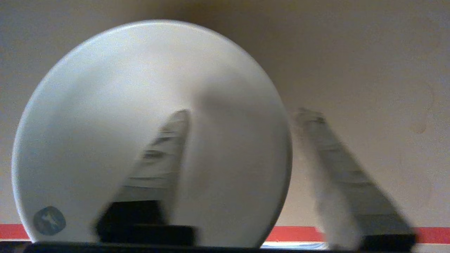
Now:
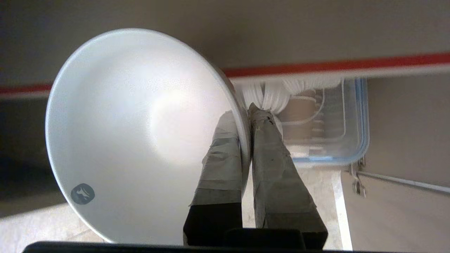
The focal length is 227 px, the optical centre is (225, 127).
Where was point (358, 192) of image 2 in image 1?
out of view
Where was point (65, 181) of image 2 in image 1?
moved
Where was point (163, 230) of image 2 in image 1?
out of view
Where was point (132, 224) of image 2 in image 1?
out of view
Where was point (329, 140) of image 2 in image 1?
hidden
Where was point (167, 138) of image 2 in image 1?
out of view
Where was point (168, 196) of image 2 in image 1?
out of view
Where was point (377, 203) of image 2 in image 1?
out of view
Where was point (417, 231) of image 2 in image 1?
out of view
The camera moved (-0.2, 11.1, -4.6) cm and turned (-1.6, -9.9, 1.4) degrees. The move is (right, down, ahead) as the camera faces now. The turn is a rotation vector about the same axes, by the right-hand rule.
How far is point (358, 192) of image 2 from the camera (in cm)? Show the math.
Same point in image 1: out of view, so can't triangulate
Depth by eye ≈ 45.6 cm
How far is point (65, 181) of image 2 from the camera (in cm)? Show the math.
Same point in image 1: it moved, so can't triangulate
Depth by eye ≈ 13.2 cm
